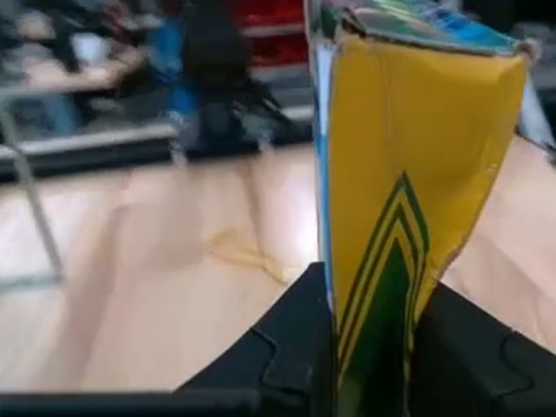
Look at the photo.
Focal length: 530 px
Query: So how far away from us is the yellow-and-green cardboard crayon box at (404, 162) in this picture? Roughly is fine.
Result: About 0.07 m.
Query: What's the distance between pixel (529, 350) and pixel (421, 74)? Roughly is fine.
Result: I'd say 0.04 m.
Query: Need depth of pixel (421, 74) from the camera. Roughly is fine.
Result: Roughly 0.07 m from the viewpoint.
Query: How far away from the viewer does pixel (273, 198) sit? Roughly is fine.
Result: It's 0.54 m away.
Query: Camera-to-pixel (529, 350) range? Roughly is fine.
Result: It's 0.07 m away.
